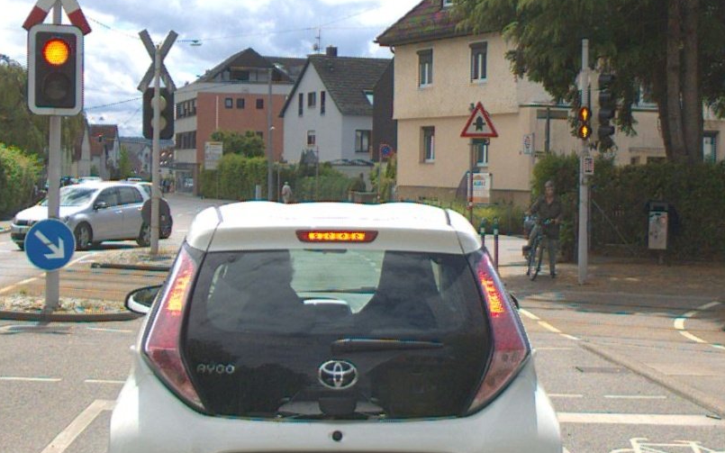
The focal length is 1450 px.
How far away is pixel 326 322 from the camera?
615 centimetres

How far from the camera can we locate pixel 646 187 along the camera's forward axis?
1114 inches

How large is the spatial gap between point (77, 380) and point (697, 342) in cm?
831

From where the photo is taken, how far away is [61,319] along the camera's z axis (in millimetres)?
16530

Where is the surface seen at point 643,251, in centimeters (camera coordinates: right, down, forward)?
(547, 46, 2841)

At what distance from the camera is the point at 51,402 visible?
10.5 metres

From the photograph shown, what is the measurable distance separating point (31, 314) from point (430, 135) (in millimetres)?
41189

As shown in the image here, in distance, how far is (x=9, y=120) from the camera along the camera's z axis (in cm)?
7223

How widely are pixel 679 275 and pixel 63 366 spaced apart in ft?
52.2

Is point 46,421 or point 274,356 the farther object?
point 46,421

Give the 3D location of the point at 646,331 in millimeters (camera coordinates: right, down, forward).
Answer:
(3566, 1261, 18417)

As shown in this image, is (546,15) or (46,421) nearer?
(46,421)

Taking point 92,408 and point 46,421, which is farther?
point 92,408

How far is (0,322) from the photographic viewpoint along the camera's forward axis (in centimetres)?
1642

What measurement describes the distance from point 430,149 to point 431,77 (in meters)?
2.68

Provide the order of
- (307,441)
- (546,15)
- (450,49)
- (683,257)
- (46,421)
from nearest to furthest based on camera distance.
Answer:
(307,441)
(46,421)
(546,15)
(683,257)
(450,49)

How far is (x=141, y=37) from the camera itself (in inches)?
1163

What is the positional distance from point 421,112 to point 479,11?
29.8 m

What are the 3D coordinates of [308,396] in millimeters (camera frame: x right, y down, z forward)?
(-185, 552, 4973)

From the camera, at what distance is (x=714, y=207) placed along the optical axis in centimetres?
2780

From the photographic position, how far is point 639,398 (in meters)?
11.7

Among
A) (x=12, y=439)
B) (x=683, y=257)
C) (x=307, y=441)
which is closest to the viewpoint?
(x=307, y=441)

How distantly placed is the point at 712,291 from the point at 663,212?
13.1 feet
